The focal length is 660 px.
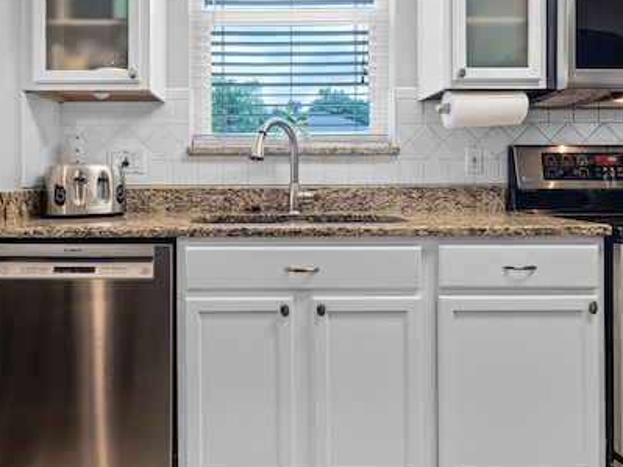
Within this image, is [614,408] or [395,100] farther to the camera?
[395,100]

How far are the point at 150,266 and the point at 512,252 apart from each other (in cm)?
110

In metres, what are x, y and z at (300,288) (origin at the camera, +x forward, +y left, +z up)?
(2.02, 0.04, -0.17)

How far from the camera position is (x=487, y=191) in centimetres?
270

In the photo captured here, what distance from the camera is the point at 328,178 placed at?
273cm

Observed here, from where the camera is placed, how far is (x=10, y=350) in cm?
193

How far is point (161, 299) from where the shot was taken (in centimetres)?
197

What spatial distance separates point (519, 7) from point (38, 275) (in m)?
1.87

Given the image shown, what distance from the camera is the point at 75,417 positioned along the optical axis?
196 centimetres

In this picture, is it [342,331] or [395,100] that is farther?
[395,100]

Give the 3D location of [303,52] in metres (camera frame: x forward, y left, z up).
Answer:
(2.84, 0.03, 0.79)

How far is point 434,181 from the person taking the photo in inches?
108

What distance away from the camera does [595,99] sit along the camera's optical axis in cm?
257

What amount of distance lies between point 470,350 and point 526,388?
0.20m

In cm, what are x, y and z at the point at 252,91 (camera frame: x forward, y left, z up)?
(283, 26, 62)

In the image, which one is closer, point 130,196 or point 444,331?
point 444,331

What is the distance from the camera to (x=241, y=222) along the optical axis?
8.30 feet

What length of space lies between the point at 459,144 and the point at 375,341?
106 cm

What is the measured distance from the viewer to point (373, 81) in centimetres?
286

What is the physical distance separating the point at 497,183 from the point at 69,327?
1.75 metres

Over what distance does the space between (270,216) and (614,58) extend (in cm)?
133
